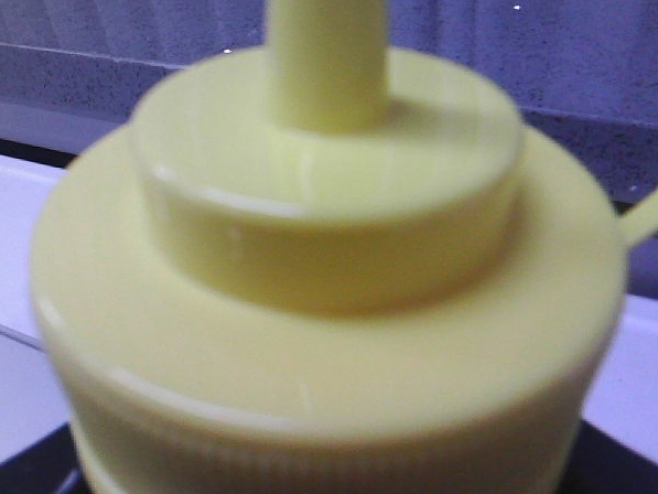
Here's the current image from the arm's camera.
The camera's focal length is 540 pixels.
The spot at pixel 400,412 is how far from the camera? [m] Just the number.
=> 0.051
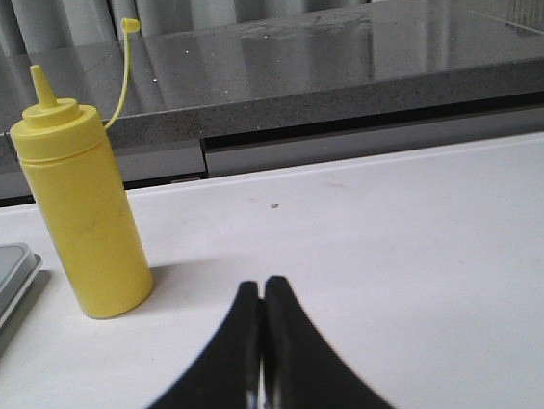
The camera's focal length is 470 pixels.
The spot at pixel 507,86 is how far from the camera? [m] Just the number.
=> 0.546
